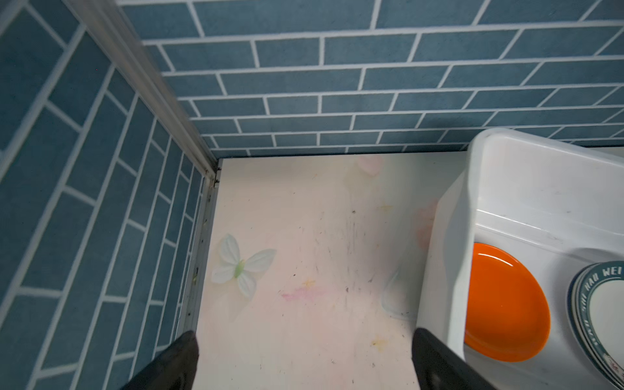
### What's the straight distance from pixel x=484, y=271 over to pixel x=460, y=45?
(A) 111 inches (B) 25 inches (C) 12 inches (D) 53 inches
(C)

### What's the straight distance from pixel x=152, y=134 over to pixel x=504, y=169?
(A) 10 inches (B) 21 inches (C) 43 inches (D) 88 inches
(B)

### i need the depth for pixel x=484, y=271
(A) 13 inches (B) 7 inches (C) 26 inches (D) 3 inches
(A)

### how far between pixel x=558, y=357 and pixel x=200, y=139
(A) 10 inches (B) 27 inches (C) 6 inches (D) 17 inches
(B)

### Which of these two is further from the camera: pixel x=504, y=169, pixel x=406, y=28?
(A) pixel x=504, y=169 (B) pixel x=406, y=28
(A)

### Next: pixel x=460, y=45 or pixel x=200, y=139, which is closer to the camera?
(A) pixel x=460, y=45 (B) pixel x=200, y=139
(A)

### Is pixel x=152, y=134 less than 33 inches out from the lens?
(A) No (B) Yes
(B)

